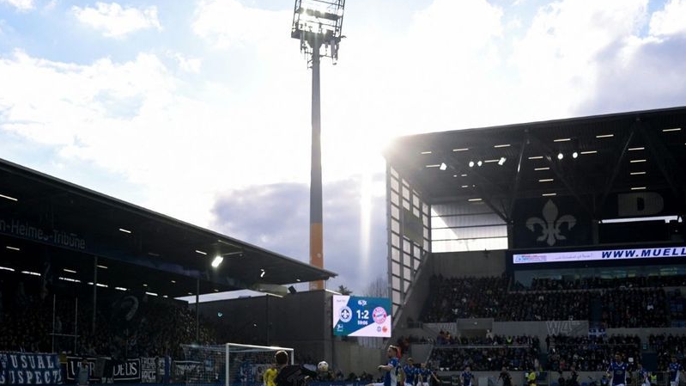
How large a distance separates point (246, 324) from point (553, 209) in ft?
97.5

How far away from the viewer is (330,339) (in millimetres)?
64420

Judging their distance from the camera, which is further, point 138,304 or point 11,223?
point 138,304

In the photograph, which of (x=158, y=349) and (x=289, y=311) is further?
(x=289, y=311)

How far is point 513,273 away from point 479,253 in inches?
188

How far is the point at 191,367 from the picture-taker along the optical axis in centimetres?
4260

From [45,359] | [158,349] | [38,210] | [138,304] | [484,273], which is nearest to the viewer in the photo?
[45,359]

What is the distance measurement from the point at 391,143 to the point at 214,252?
1883 centimetres

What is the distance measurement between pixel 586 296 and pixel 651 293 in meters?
5.21

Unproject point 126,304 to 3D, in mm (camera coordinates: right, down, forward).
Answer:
(-16660, 8598, 61808)

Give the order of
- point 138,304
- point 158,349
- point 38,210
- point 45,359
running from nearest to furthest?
point 45,359 < point 38,210 < point 158,349 < point 138,304

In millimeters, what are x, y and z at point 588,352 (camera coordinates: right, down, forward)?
(18274, 11824, 60169)

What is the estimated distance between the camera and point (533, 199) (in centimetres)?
7515

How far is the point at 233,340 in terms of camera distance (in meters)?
68.1

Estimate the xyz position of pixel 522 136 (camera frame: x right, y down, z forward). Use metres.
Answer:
(13.91, -4.39, 62.46)

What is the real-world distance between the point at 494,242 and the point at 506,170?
912cm

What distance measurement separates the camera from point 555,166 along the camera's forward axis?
221 feet

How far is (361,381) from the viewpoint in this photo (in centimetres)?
5715

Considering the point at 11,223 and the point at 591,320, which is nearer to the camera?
the point at 11,223

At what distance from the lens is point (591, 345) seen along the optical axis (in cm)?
6145

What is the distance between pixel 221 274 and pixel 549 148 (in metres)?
27.5

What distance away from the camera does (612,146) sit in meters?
63.5

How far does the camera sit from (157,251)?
182 ft
